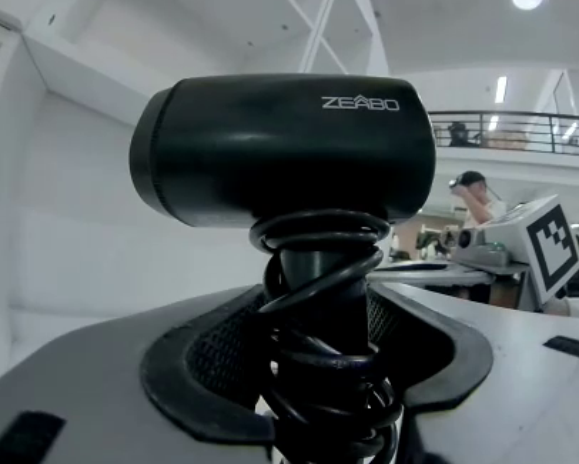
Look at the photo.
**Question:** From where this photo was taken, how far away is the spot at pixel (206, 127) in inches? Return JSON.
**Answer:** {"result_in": 3.2}

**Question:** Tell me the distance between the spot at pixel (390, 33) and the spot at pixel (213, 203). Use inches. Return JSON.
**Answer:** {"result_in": 182.6}

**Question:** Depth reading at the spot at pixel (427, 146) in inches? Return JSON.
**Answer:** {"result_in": 3.1}

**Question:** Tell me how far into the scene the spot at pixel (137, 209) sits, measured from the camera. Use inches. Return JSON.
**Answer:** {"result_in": 17.1}

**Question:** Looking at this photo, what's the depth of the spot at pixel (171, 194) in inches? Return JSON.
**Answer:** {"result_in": 3.9}

